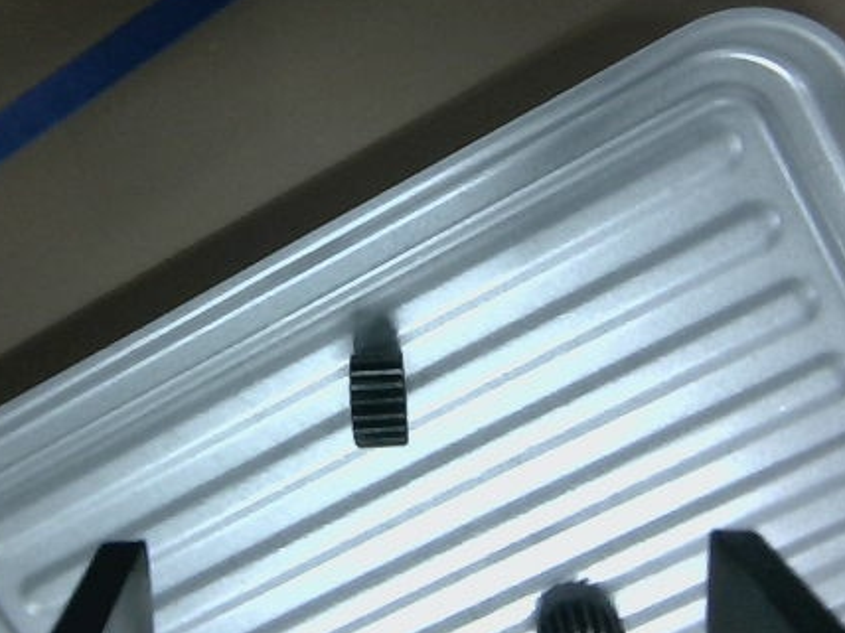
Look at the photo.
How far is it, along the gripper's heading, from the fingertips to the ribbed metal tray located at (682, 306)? ~2.0 in
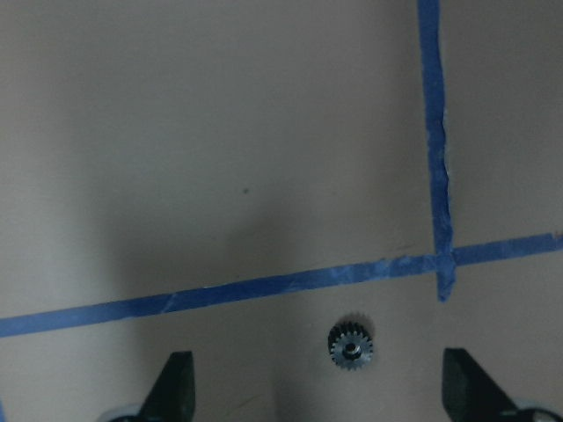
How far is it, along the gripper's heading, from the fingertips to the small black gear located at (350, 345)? ~1.7 in
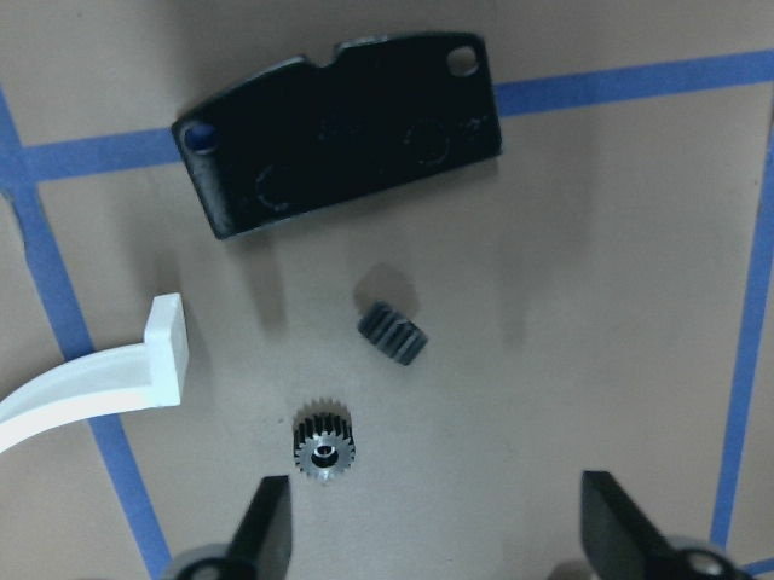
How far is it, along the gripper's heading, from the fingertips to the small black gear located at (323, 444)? ~1.4 in
